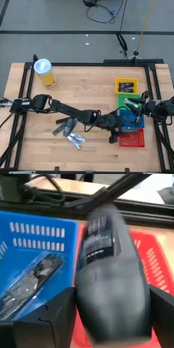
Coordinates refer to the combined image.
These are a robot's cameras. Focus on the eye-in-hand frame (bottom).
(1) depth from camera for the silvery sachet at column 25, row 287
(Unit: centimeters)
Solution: 19.9 centimeters.
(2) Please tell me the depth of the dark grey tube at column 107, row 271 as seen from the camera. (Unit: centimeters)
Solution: 8.9 centimeters.
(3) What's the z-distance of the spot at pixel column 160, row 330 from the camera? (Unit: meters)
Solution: 0.082 meters.
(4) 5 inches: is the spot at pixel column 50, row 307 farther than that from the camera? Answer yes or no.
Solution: No.
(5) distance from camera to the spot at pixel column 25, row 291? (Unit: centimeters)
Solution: 19.6 centimeters.
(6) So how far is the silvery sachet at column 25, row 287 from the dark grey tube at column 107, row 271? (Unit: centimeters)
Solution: 14.3 centimeters.
